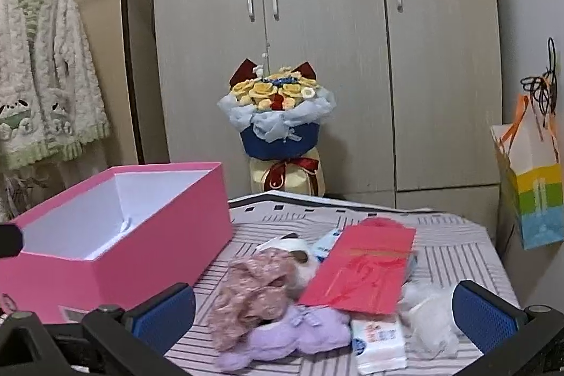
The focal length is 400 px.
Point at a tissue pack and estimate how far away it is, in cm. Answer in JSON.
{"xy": [379, 343], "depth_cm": 31.5}
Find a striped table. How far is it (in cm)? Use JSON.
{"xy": [457, 257], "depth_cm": 49.8}
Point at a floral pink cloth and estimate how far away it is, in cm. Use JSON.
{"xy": [253, 295], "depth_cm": 31.7}
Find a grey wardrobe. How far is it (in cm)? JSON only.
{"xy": [323, 10], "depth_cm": 107.5}
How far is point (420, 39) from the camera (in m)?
1.089
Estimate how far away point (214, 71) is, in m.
1.139
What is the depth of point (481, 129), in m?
1.165
